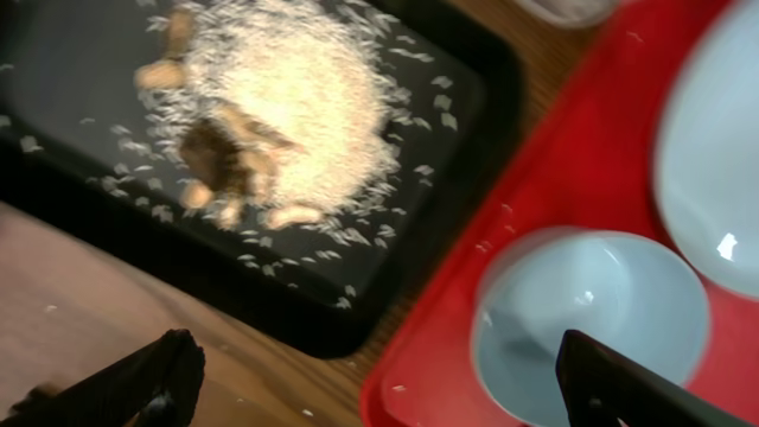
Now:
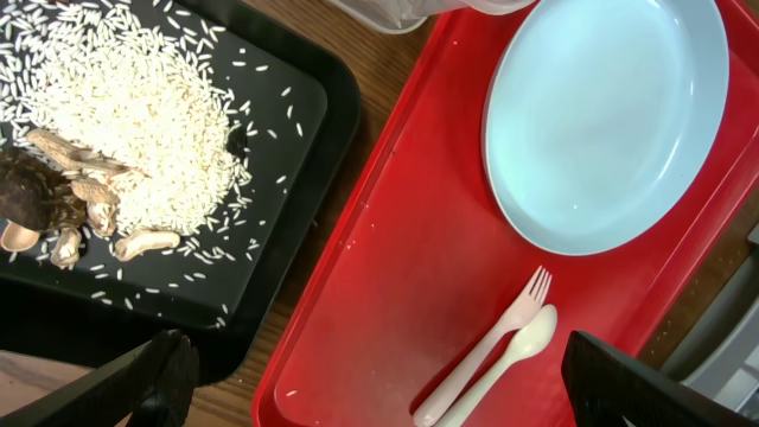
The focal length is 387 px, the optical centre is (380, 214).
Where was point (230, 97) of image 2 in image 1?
[387, 84]
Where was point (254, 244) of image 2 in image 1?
[386, 231]
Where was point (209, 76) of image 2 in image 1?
[370, 62]
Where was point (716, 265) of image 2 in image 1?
out of view
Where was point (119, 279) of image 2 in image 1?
[265, 246]
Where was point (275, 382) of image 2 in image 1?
[385, 376]
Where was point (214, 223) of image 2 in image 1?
[353, 204]
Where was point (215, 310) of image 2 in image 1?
[339, 290]
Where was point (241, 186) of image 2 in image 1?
[387, 173]
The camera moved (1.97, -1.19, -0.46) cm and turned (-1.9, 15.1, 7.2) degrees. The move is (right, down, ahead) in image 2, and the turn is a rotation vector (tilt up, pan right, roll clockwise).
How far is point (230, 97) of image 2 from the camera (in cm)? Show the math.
Match in image 1: (387, 84)
Lens distortion: small
With the camera's turn undone = (387, 84) rotated by (1.9, -15.1, -7.2) degrees = (264, 71)
Shift in x = 264 - 230 = 34 px
Pixels from centre = 264 - 380 = -116 px
Depth = (focal length * move right - pixels from centre * move ahead) / shift = (387 * 1.97 - (-116) * (-0.46)) / 34 = (762.39 - 53.36) / 34 = 709.03 / 34 = 20.9 cm
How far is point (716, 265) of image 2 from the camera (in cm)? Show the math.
Match in image 1: out of view, so can't triangulate
Estimated depth: about 34.9 cm
